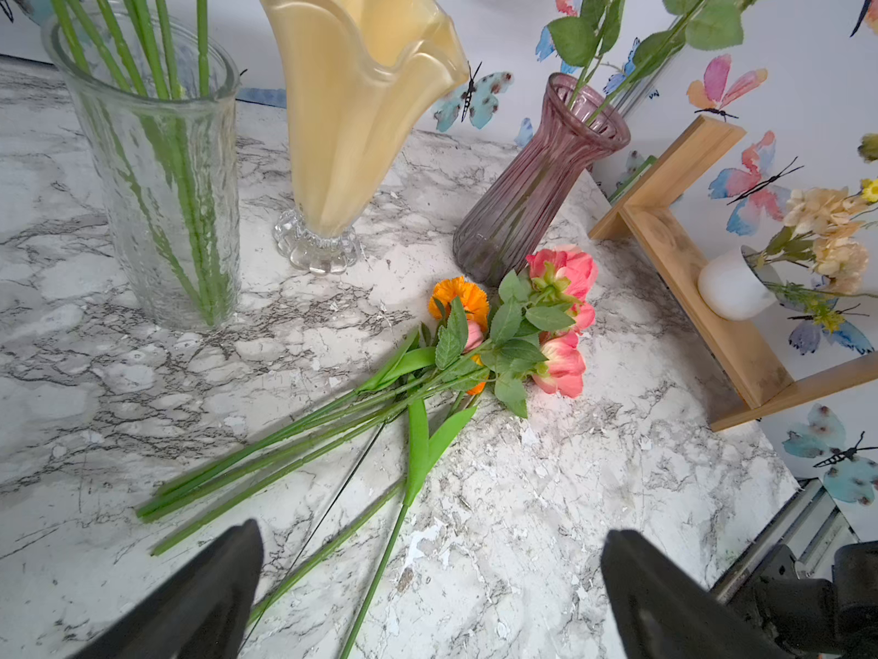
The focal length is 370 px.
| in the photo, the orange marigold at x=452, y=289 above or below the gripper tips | Above |
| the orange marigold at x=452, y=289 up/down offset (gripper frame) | 5.8 cm down |
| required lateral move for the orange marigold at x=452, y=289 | Right |
